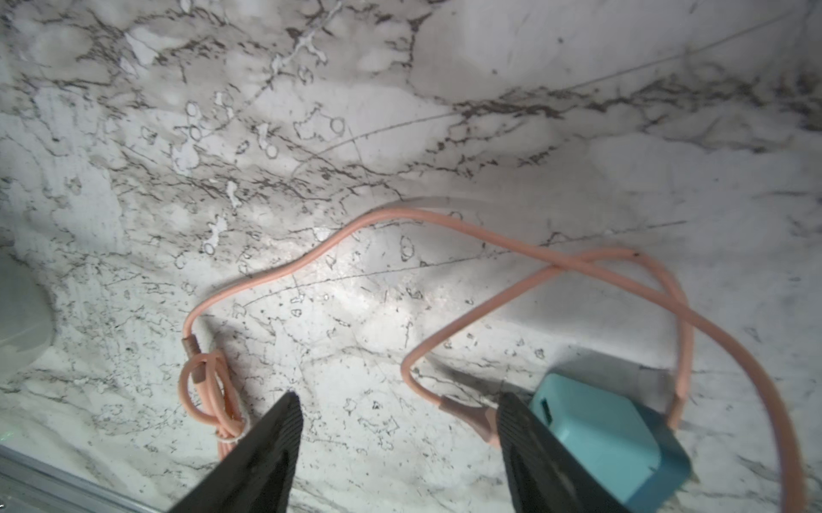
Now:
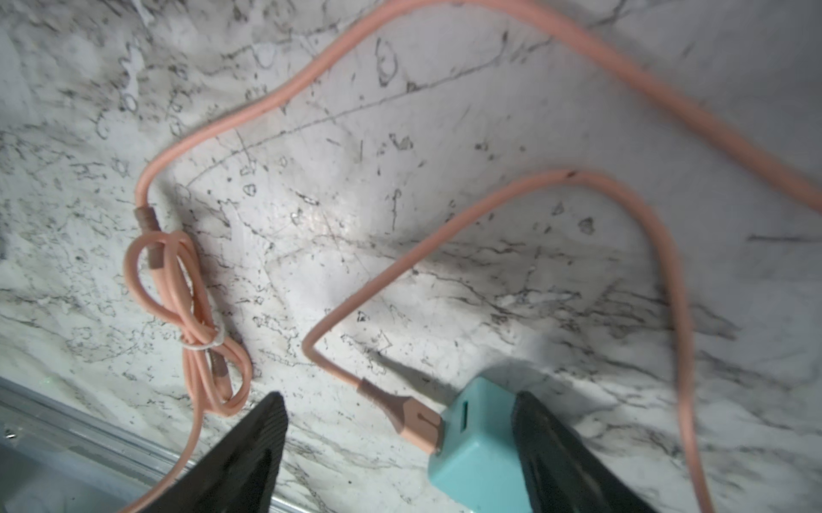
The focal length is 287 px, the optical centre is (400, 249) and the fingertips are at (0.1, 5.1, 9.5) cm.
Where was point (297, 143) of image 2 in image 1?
[338, 287]
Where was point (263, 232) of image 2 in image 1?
[302, 341]
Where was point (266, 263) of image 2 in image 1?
[301, 363]
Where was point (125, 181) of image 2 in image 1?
[190, 298]
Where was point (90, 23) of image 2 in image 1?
[189, 199]
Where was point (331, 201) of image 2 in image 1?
[360, 325]
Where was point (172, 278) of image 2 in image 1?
[211, 387]
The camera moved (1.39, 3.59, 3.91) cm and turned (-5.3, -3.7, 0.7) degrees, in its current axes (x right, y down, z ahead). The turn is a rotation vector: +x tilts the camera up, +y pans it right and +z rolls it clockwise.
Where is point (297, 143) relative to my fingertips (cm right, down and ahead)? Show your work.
Same point in image 1: (338, 287)
Lens distortion: small, but non-square pixels can throw off triangulation
Depth by eye ≈ 9.3 cm
Right of the camera ≈ -3.3 cm
Down from the camera ≈ -3.2 cm
From the fingertips = (right, down, depth) - fingertips = (-3.3, -3.2, 9.3) - (0.1, 5.1, 9.5) = (-3.4, -8.3, -0.2) cm
Between the fingers? no
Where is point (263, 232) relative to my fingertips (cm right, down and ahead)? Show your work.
Same point in image 1: (302, 341)
Lens distortion: small, but non-square pixels can throw off triangulation
Depth by eye ≈ 11.0 cm
Right of the camera = (x - centre x) · depth / focal length = (263 - 400) · 11.0 / 287 = -5.3 cm
Down from the camera = (y - centre y) · depth / focal length = (232 - 249) · 11.0 / 287 = -0.7 cm
From the fingertips = (right, down, depth) - fingertips = (-5.3, -0.7, 11.0) - (0.1, 5.1, 9.5) = (-5.4, -5.8, 1.5) cm
Between the fingers? no
